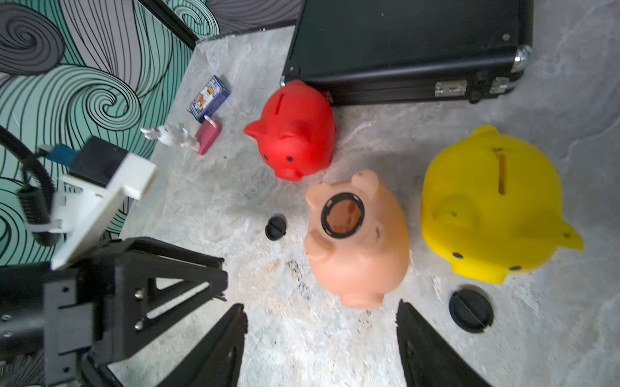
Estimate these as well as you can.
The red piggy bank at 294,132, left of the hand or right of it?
left

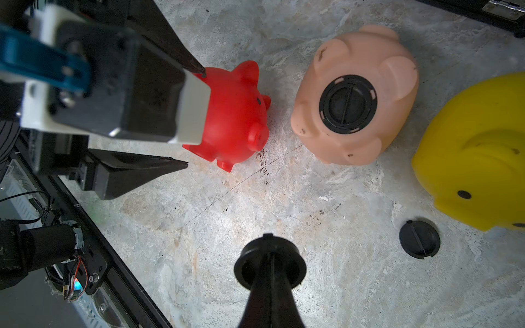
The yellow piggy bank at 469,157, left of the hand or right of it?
right

